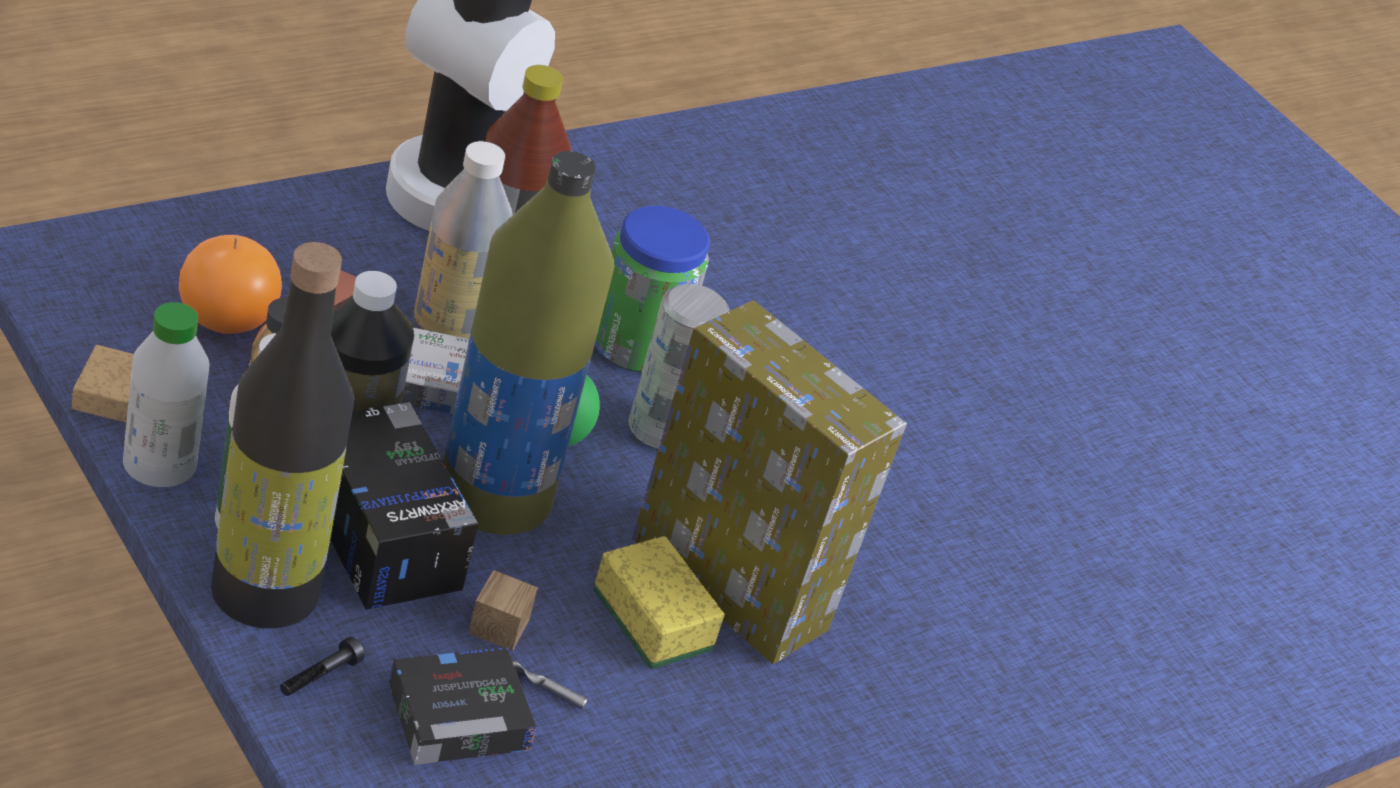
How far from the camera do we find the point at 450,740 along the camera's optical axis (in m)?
1.600

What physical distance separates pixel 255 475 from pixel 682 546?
347mm

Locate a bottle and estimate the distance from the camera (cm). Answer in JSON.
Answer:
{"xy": [530, 352], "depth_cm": 167.3}

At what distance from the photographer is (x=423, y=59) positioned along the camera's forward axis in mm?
1974

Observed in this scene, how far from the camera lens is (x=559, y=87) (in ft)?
6.128

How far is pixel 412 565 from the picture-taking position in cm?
169.0

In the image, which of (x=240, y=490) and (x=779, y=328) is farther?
(x=779, y=328)

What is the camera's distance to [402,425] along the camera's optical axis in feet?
5.743

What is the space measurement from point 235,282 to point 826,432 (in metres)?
0.502

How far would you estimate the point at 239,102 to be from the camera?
10.309 feet

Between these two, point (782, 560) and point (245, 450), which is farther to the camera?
point (782, 560)

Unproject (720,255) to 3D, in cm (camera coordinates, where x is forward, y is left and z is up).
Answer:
(211.1, -1.8, 12.2)

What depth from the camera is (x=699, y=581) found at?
5.715ft

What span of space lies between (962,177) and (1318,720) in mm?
681

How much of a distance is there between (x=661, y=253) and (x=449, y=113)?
236 mm

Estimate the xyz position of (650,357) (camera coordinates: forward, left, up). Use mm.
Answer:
(1855, 38, 28)

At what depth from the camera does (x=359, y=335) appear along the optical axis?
1.746m
